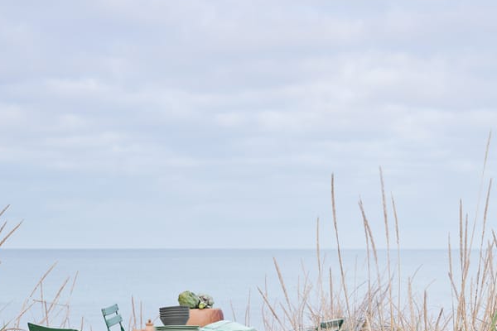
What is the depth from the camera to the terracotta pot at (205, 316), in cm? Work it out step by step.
Opposite edges: (188, 318), (223, 317)
True size across the view: about 23.6 cm
Size in the image = sqrt((223 - 188)^2 + (318 - 317)^2) = 35 px
Focal length: about 750 px
Depth = focal length * true size / size in the image = 750 * 23.6 / 35 = 505.7 cm
